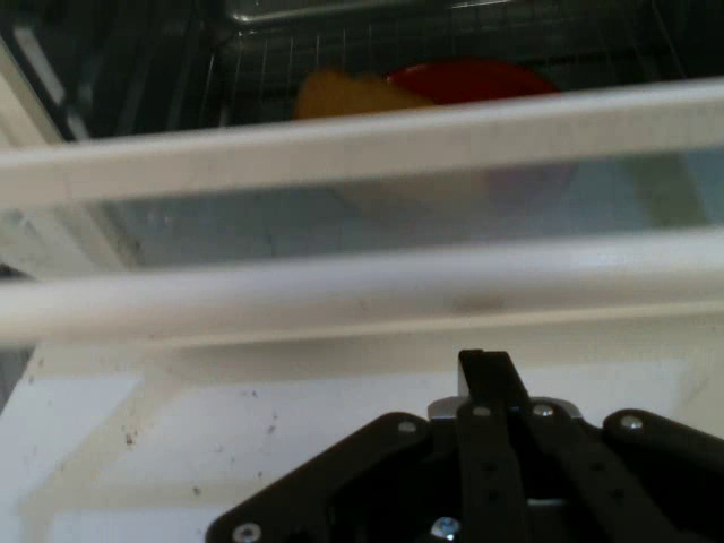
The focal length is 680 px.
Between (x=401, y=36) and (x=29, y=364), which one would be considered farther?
(x=401, y=36)

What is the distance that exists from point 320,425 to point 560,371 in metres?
0.162

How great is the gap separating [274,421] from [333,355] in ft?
0.200

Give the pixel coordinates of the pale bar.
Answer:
(341, 300)

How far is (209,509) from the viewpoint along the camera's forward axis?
1.424ft

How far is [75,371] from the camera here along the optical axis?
50.9cm

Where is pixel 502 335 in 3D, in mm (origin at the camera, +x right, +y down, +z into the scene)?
(97, 45, 475)

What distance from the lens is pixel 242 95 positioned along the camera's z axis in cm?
66.4

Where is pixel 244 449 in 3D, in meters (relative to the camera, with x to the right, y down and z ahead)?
(-0.078, 0.118, 0.454)

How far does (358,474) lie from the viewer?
0.115 m

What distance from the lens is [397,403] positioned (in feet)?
1.494

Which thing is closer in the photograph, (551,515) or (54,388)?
(551,515)

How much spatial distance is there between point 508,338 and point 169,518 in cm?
25.0

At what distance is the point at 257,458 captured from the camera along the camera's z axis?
449 mm

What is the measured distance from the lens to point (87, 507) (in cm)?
44.4

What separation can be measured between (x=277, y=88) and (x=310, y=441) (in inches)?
14.21

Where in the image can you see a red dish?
(475, 86)

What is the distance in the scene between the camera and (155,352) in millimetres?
509

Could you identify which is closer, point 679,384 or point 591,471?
point 591,471
